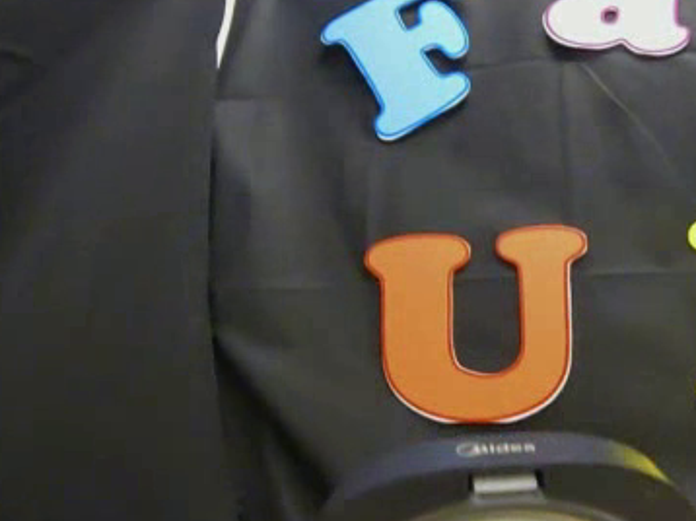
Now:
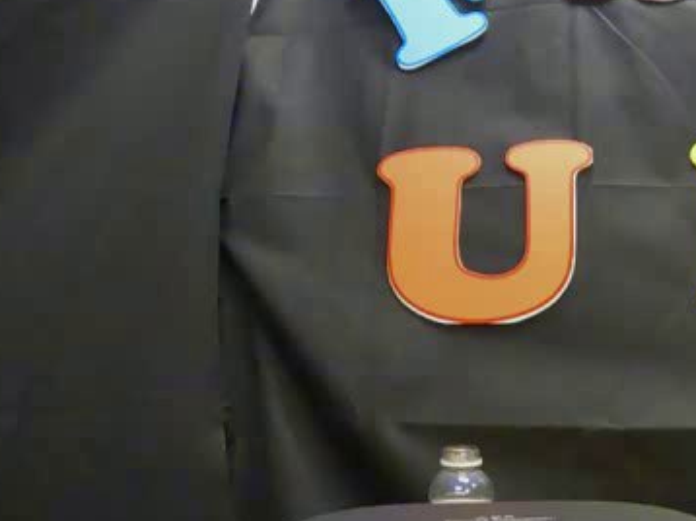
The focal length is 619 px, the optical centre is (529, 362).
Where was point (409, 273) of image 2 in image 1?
[405, 371]
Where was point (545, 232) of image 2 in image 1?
[540, 328]
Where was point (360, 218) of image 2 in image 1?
[352, 312]
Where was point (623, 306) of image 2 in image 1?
[620, 398]
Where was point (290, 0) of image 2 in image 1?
[257, 57]
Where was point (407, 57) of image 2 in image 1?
[386, 126]
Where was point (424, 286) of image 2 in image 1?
[422, 385]
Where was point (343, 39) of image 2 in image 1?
[317, 104]
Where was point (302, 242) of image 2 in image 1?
[295, 337]
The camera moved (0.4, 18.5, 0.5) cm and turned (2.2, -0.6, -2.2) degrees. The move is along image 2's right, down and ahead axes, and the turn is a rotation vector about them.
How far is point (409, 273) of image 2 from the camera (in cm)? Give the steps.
In image 1: (405, 371)
Lens distortion: too large to triangulate
Depth ≈ 86.7 cm
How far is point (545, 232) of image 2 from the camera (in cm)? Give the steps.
In image 1: (540, 328)
Lens distortion: too large to triangulate
Depth ≈ 85.3 cm
